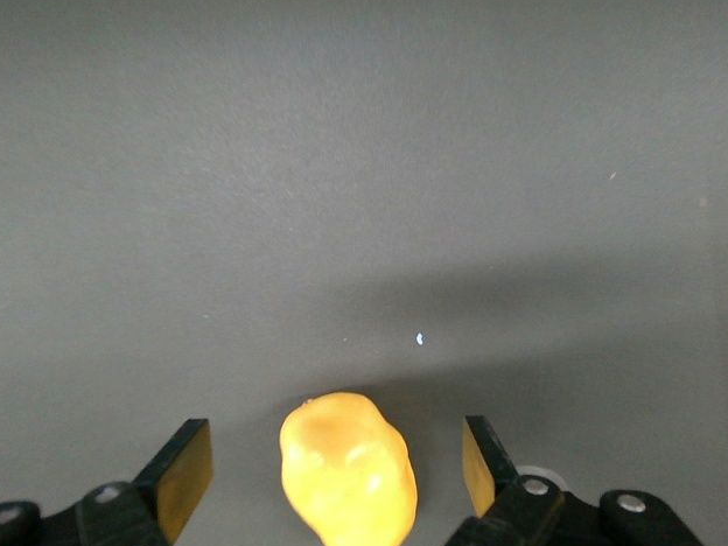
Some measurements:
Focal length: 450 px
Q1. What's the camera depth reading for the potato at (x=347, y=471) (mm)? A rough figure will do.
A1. Roughly 223 mm.

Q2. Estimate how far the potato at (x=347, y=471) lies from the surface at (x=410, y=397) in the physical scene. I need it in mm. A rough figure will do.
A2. Roughly 67 mm.

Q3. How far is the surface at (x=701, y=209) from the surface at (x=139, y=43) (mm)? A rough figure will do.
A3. Roughly 336 mm.

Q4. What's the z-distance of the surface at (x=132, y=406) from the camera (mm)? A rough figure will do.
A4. Roughly 282 mm.

